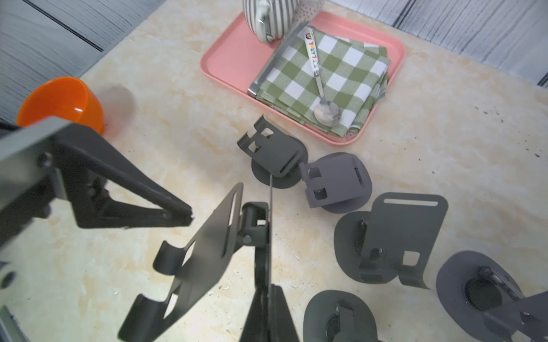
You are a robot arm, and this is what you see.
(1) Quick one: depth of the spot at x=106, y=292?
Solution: 25.9 cm
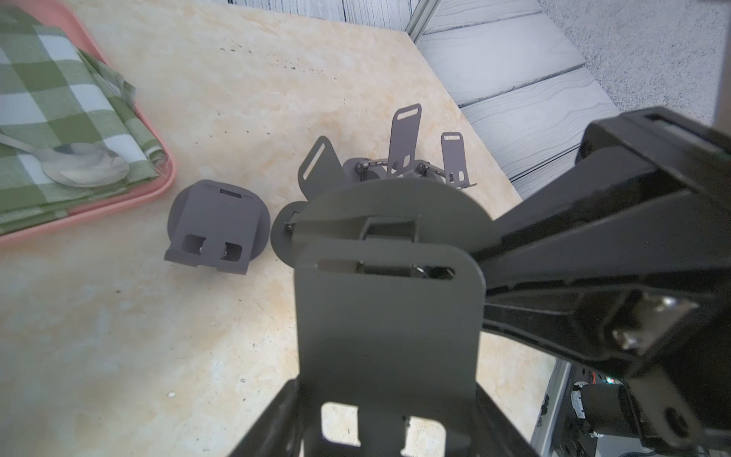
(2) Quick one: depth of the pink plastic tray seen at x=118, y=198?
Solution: 20.7 cm
